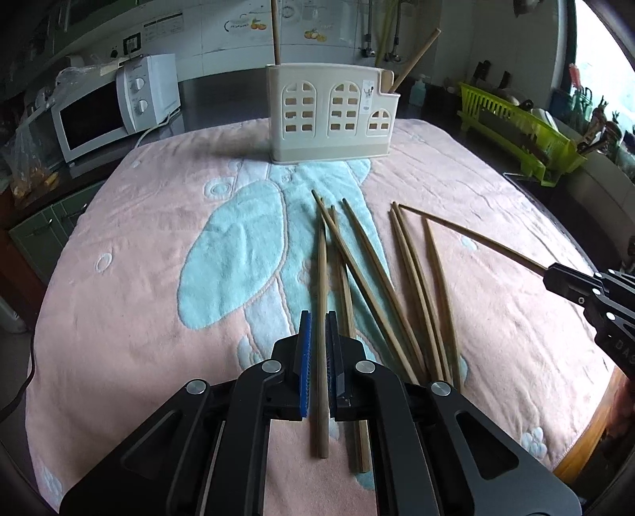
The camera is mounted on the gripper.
Find the depth of the surface at (x=433, y=61). In inches, please. Answer: 30.1
Estimate the distance between the camera and the cream holder at pixel (x=330, y=115). In inches, please. Answer: 11.5
Say how far the cream holder at pixel (x=330, y=115) is from the surface at (x=129, y=373). In inches, please. Answer: 14.1
What's the 3D distance the surface at (x=337, y=231) to the surface at (x=433, y=61) in inches? Answer: 45.0
